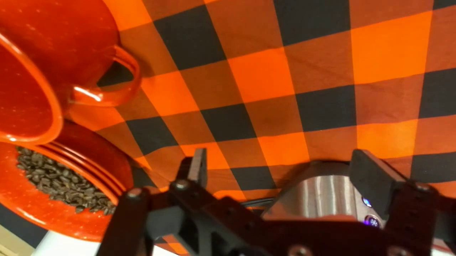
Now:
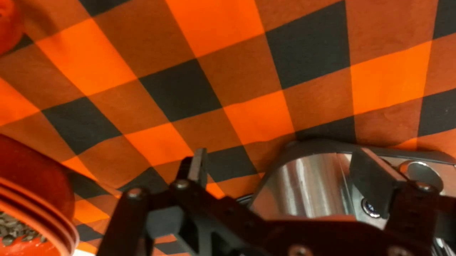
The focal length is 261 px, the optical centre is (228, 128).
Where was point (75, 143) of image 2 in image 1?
[144, 146]
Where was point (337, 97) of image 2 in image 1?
[345, 142]
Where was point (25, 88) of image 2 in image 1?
[119, 105]
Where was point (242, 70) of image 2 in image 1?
[275, 115]
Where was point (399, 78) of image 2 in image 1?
[394, 137]
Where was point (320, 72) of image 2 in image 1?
[333, 124]
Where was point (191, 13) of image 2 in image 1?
[246, 76]
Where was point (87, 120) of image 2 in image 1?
[156, 132]
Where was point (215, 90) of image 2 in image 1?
[253, 125]
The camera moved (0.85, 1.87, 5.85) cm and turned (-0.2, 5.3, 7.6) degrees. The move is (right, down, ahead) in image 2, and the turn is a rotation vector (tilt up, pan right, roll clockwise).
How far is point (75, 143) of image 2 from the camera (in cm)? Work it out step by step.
Same point in image 1: (144, 146)
Lens distortion: small
With the camera's turn undone = (144, 146) rotated by (0.2, -5.3, -7.6) degrees = (120, 159)
Shift in x = 120 − 75 = 45 px
Pixels from centre = 120 − 228 = -108 px
Depth = (focal length × move right − pixels from centre × move ahead) ÷ shift = (261 × 0.85 − (-108) × 5.85) ÷ 45 = (221.85 − (-631.8)) ÷ 45 = 853.65 ÷ 45 = 19.0 cm
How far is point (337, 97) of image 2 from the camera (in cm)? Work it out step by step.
Same point in image 1: (345, 142)
Lens distortion: small
With the camera's turn undone = (345, 142) rotated by (0.2, -5.3, -7.6) degrees = (318, 127)
Shift in y = 127 − 97 = 30 px
Pixels from centre = 127 − 128 = -1 px
Depth = (focal length × move down − pixels from centre × move ahead) ÷ shift = (261 × 1.87 − (-1) × 5.85) ÷ 30 = (488.07 − (-5.85)) ÷ 30 = 493.92 ÷ 30 = 16.5 cm
